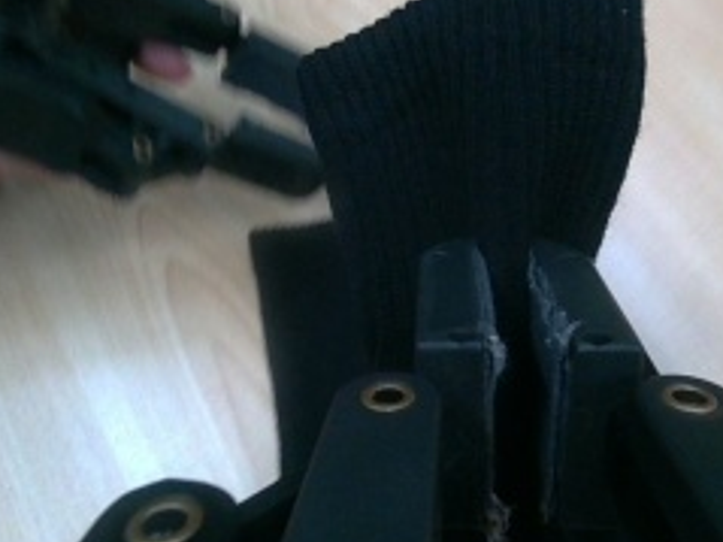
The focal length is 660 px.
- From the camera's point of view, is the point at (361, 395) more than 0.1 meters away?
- Nope
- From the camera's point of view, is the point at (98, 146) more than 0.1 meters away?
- Yep
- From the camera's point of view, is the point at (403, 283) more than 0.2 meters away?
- Nope
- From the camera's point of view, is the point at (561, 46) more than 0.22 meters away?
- Nope
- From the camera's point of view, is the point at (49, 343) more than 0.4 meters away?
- Nope
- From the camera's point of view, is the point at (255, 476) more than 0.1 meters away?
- Yep
